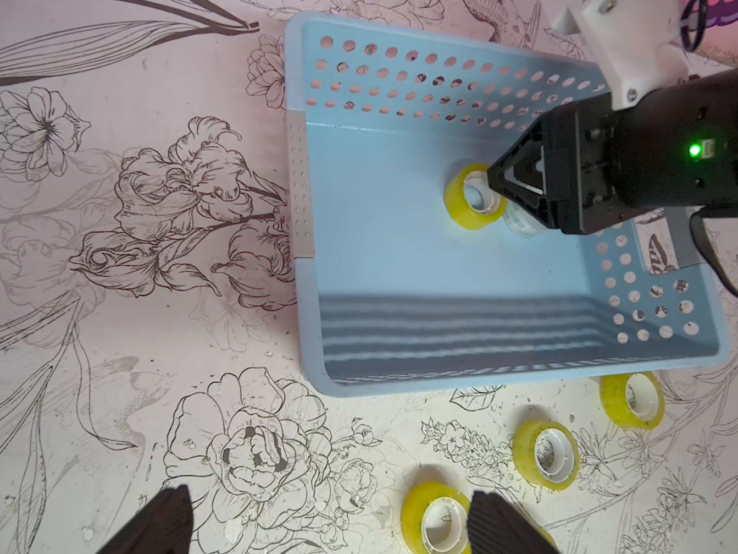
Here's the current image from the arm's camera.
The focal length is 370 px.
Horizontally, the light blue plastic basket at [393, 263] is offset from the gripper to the right.
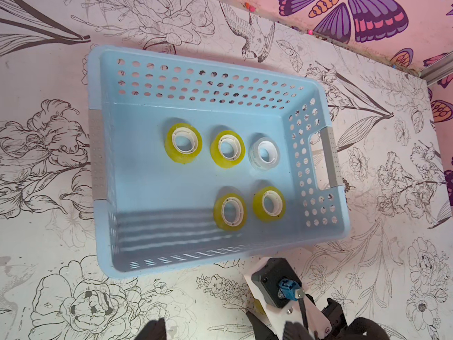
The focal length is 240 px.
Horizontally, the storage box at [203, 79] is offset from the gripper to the left.
